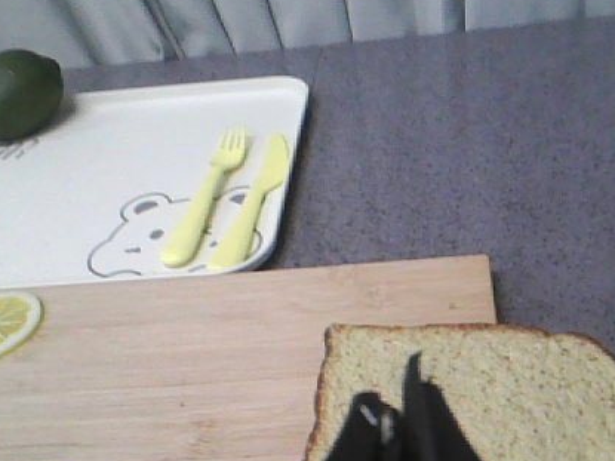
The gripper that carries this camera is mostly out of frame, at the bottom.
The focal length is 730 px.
gripper lateral delta to the bread at (x=543, y=402): right 6.5 centimetres
the bread at (x=543, y=402) camera range: 32.0 centimetres
